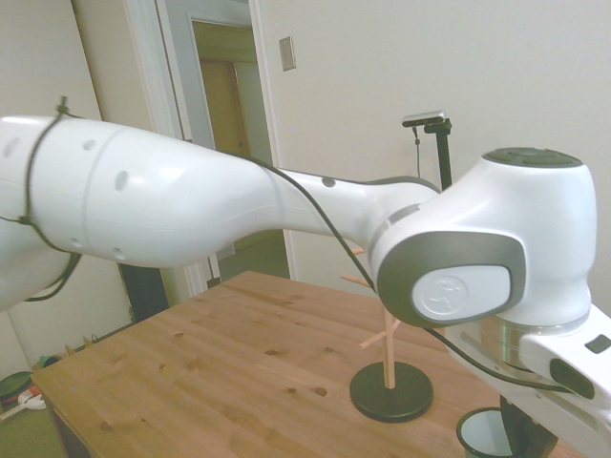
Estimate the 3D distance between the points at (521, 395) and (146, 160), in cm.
40.1
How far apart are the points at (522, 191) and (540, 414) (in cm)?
22.5
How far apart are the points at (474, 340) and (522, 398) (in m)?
0.067
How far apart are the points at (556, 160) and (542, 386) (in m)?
0.206
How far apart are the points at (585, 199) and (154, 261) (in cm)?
32.4
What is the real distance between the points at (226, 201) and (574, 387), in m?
0.307
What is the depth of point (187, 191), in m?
0.275
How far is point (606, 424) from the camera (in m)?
0.290
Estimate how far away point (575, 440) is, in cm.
32.4
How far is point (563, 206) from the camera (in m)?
0.268
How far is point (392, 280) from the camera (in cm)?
29.4
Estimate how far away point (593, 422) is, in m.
0.305
